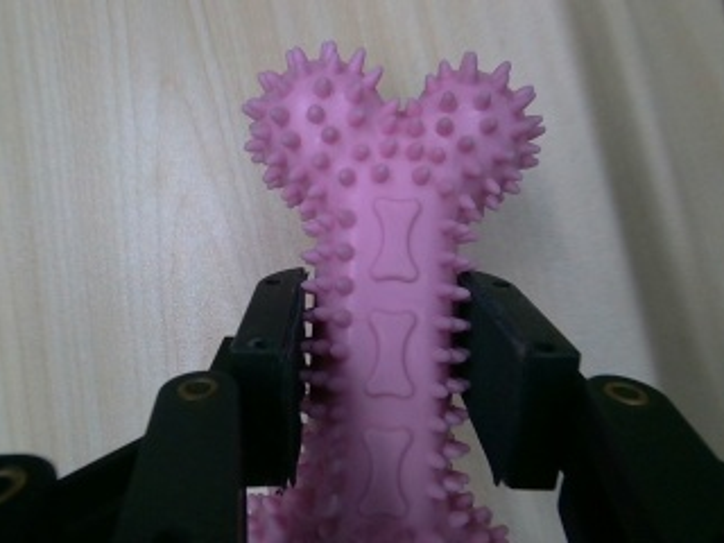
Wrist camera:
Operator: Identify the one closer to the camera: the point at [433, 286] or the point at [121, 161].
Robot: the point at [433, 286]
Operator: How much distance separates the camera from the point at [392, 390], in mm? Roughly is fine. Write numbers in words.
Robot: seventy-one millimetres
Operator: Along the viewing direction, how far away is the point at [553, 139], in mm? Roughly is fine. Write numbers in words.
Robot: one hundred forty-three millimetres
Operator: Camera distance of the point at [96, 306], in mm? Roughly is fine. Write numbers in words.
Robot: one hundred forty-one millimetres
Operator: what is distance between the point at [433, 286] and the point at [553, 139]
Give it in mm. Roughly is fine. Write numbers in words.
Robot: ninety-two millimetres
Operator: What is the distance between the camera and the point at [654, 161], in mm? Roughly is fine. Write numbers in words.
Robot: one hundred forty-two millimetres
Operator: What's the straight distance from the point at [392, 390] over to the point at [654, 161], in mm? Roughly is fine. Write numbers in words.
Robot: one hundred fifteen millimetres
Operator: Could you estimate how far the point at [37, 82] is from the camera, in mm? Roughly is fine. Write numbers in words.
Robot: one hundred fifty millimetres
